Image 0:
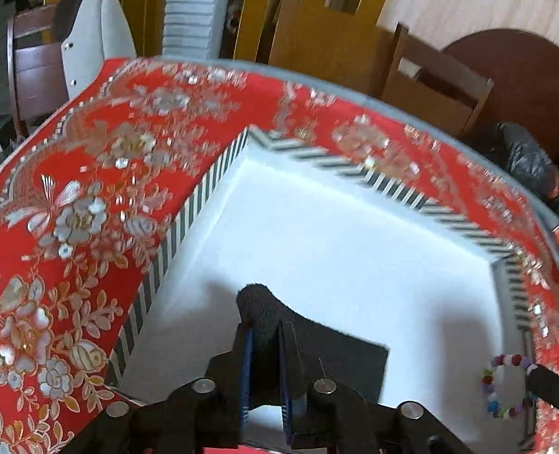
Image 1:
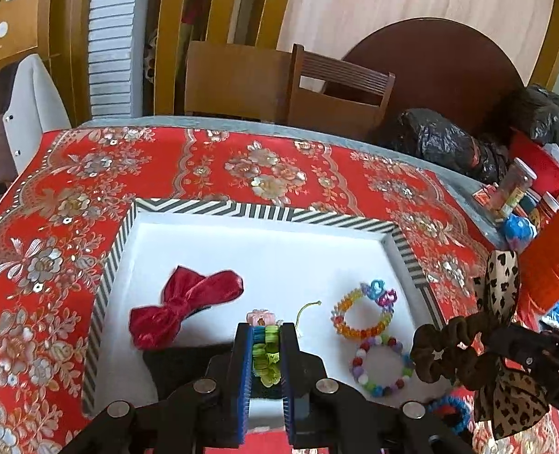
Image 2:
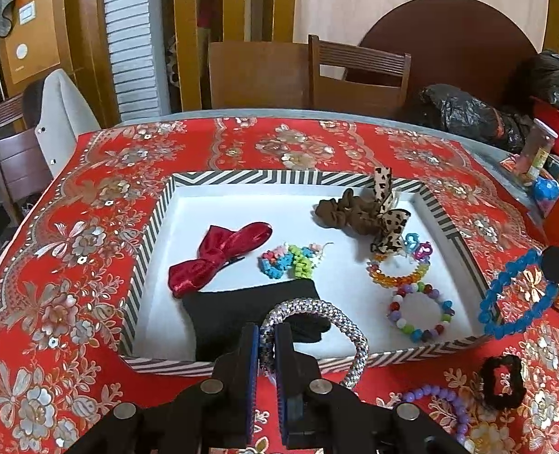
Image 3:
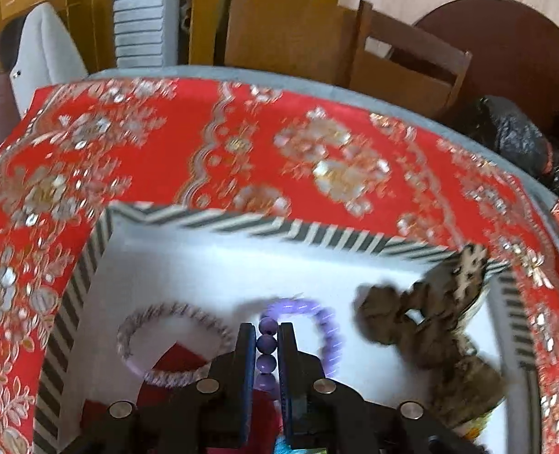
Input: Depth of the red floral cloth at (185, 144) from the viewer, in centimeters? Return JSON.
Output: {"result_cm": 26}
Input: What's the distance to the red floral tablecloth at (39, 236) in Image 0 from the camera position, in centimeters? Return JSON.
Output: {"result_cm": 17}
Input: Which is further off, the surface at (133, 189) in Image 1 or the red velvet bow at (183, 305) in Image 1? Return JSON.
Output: {"result": "surface at (133, 189) in Image 1"}
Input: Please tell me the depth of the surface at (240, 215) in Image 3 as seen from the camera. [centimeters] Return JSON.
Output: {"result_cm": 17}
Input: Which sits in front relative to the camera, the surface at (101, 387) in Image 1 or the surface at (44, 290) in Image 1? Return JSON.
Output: {"result": "surface at (101, 387) in Image 1"}
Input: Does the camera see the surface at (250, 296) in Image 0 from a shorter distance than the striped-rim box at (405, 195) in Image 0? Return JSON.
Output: {"result": true}
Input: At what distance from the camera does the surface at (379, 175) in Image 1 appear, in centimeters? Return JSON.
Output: {"result_cm": 54}
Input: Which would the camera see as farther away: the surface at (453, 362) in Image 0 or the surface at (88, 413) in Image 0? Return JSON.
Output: {"result": "surface at (453, 362) in Image 0"}
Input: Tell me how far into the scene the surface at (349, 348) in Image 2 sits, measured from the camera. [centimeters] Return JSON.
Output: {"result_cm": 21}
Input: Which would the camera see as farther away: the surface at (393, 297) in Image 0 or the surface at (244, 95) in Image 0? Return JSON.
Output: {"result": "surface at (244, 95) in Image 0"}
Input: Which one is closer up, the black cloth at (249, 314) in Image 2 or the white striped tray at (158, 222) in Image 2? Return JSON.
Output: {"result": "black cloth"}
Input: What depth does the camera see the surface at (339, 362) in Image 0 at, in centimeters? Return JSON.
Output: {"result_cm": 13}
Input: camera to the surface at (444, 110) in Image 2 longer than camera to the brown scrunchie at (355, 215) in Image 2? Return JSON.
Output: {"result": true}
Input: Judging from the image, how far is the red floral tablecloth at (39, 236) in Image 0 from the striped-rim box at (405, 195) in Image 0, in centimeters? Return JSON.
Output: {"result_cm": 33}
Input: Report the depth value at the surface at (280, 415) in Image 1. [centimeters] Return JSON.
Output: {"result_cm": 19}
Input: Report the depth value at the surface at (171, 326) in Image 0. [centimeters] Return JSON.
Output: {"result_cm": 15}
